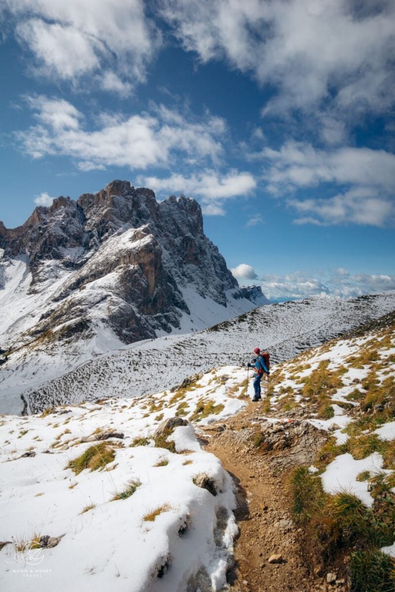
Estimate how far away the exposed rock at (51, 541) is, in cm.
444.9
